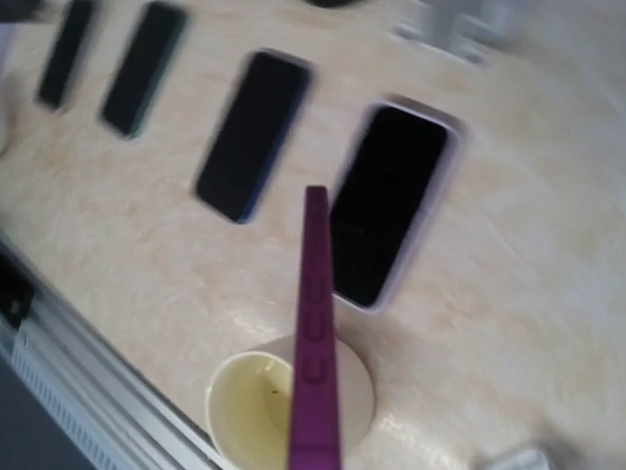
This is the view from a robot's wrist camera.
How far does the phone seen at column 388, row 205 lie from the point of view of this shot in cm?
38.0 cm

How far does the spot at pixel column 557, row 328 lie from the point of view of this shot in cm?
32.9 cm

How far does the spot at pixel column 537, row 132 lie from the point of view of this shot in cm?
34.4 cm

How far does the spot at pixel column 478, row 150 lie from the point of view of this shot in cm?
36.3 cm

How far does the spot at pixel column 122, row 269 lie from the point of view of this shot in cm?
52.2 cm

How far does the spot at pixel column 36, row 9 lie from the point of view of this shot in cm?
15.4 cm

